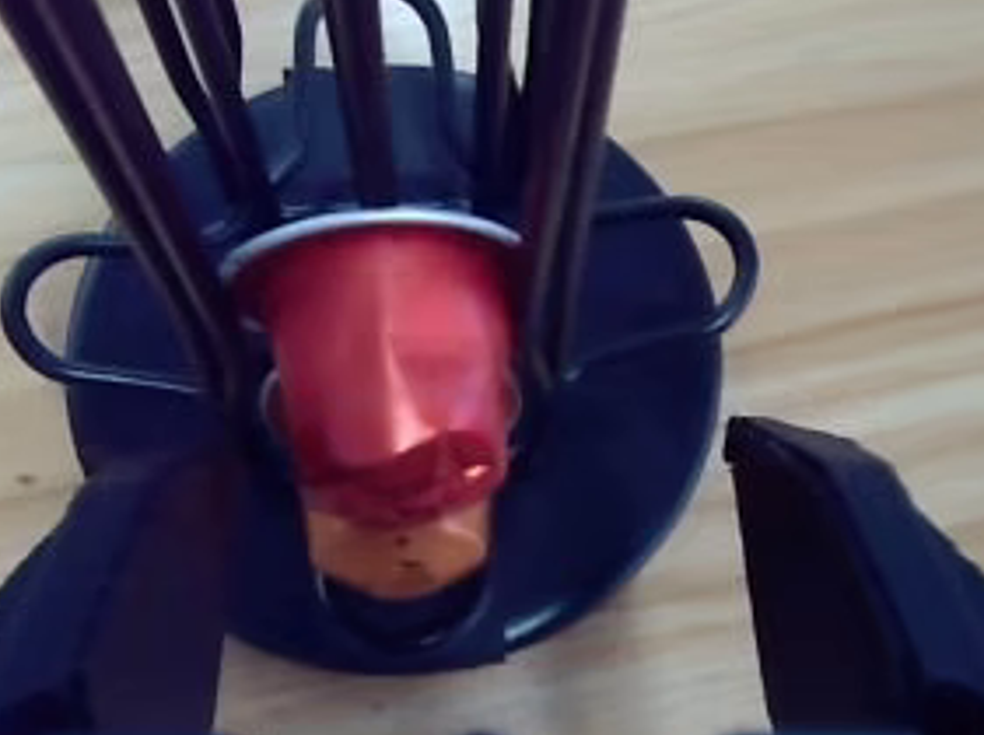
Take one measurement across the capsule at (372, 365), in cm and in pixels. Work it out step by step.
True size: about 3.5 cm
Edges: (372, 211), (372, 523)
Apparent size = 523 - 211 = 312 px
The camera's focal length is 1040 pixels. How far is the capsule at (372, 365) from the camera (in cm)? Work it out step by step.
Depth = focal length * true size / apparent size = 1040 * 3.5 / 312 = 11.7 cm
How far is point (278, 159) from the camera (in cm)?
17.9
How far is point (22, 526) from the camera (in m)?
0.174
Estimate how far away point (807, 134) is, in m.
0.200
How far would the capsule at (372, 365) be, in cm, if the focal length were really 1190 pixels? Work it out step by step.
Depth = focal length * true size / apparent size = 1190 * 3.5 / 312 = 13.3 cm
